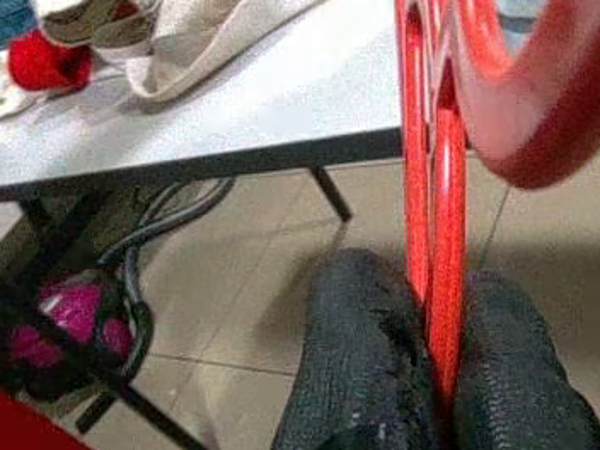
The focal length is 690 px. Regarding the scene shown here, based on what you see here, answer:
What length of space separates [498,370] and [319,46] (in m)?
0.33

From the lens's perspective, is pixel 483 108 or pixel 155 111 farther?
pixel 155 111

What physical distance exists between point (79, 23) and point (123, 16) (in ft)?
0.10

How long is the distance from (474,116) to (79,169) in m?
0.41

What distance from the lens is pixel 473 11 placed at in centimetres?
7.3

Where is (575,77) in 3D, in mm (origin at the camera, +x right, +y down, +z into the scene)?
(20, -11, 48)

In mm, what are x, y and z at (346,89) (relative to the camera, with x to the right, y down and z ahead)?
(23, -64, 326)

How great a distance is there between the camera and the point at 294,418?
0.06 metres

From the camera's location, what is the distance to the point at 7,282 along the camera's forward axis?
93.4 cm

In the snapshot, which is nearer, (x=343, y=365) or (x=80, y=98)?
(x=343, y=365)

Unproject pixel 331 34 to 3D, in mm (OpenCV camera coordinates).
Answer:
(18, -104, 377)

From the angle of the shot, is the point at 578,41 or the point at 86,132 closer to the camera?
the point at 578,41

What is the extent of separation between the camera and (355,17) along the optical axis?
0.38 metres

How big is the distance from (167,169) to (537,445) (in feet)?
1.10

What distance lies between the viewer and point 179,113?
41.4 centimetres

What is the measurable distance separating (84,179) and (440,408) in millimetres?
394

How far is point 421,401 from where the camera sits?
2.57 inches

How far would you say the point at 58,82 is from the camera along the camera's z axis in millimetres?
558

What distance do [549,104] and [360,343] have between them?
0.03 m

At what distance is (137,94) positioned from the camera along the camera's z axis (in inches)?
17.22

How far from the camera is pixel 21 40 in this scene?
1.813 feet
